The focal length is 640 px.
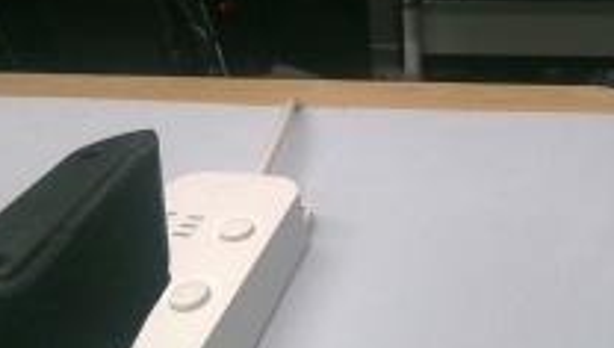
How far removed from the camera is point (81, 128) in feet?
1.543

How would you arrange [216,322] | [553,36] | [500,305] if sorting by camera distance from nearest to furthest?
[216,322] → [500,305] → [553,36]

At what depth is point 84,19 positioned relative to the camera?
5.474 ft

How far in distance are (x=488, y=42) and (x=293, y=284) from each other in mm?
1667

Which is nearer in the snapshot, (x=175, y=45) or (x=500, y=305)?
(x=500, y=305)

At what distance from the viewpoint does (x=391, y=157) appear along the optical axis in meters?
0.387

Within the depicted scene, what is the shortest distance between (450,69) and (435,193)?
186.9 cm

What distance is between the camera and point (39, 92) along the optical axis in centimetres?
57.3

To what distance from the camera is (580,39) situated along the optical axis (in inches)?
67.68

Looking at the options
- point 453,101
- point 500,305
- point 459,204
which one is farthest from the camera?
point 453,101

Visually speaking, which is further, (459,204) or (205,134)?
(205,134)

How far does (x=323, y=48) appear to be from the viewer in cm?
216.9

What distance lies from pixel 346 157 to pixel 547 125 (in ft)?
0.436

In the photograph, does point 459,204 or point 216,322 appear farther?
point 459,204

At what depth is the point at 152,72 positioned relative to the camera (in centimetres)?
183.1

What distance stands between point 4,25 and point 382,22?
116.0 centimetres

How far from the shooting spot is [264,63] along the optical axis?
233.7cm

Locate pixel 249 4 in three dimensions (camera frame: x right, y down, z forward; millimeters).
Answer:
(-201, -604, 2258)

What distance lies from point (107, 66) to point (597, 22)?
1.341 metres

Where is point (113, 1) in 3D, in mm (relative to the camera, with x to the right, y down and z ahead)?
(-507, -458, 1699)

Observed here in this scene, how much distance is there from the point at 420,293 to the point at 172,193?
0.408 ft

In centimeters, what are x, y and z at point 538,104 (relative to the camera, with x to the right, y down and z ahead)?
(17.7, -5.3, 47.6)

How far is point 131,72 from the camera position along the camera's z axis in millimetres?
1798
